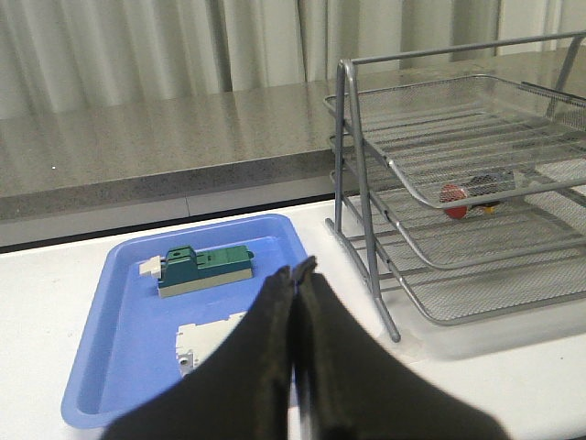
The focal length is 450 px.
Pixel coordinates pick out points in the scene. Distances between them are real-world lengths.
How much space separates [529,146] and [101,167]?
2.104 feet

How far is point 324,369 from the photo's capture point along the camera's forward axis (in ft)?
0.237

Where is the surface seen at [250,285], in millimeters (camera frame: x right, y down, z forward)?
(-55, 109, 571)

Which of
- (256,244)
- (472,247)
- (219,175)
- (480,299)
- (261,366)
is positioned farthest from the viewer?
(219,175)

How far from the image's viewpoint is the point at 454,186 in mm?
439

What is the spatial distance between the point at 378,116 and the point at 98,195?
447mm

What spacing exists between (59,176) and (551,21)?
132.9cm

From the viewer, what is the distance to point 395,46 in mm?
1256

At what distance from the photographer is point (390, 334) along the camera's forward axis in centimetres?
46.2

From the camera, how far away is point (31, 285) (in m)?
0.627

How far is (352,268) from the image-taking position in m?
0.590

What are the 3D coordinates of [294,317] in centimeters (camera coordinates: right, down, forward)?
(0.0, 2.8, 10.5)

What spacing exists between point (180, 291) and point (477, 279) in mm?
359

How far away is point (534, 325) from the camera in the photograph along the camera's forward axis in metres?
0.461

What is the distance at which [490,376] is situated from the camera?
1.358 ft

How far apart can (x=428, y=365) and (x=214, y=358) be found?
40.6 centimetres

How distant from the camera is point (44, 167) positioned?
789 millimetres

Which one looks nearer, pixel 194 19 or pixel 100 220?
pixel 100 220

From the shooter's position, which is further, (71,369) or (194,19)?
(194,19)

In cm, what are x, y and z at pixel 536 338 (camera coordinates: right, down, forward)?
(23.9, 13.7, 44.6)

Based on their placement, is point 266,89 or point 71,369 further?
point 266,89

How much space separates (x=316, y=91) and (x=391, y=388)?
1.130 meters

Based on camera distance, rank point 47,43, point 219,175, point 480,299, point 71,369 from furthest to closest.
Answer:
point 47,43
point 219,175
point 480,299
point 71,369
